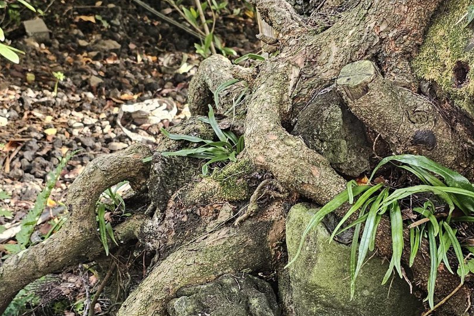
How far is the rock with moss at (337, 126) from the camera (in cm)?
256.2
